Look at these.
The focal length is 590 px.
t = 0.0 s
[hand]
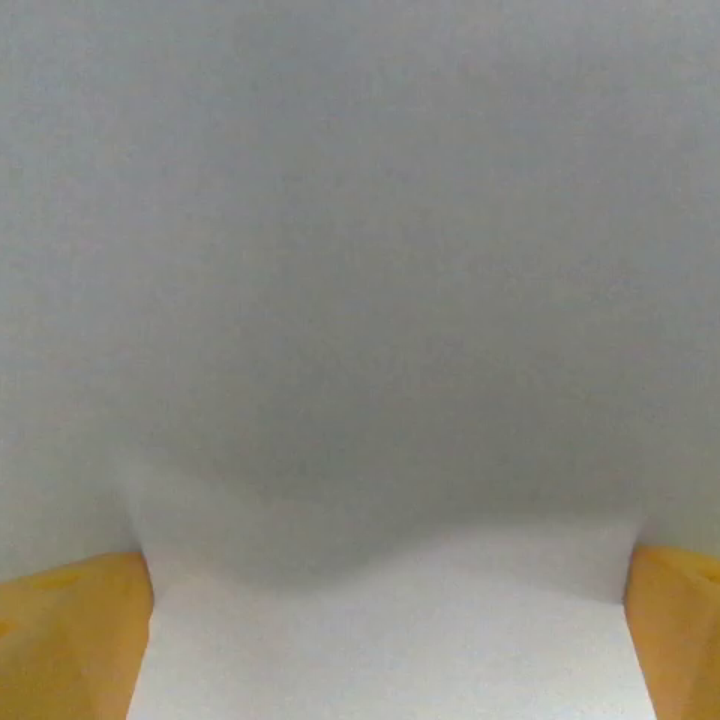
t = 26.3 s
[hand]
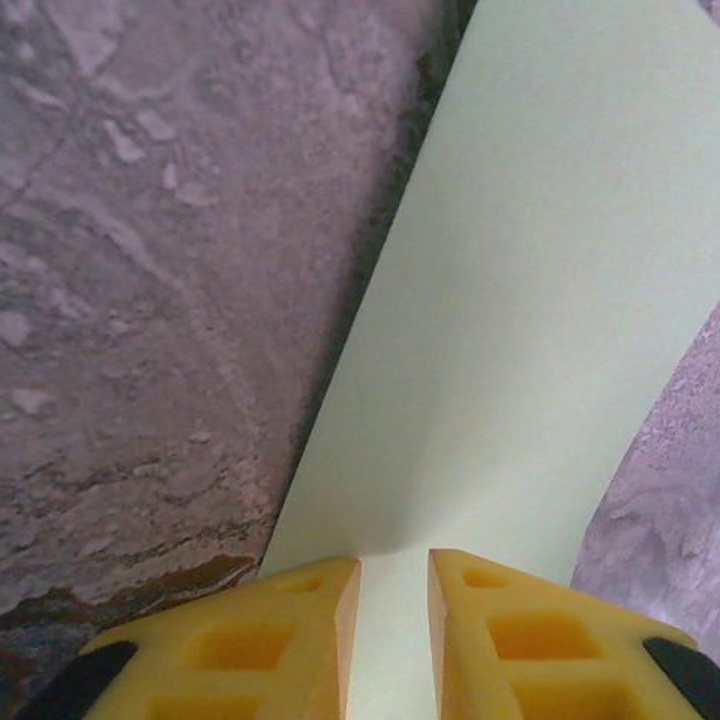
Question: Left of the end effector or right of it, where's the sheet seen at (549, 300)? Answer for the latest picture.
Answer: Right

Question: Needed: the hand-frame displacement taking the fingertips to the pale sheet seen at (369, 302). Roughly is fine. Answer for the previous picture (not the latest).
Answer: 0 in left; 2 in up; 0 in forward

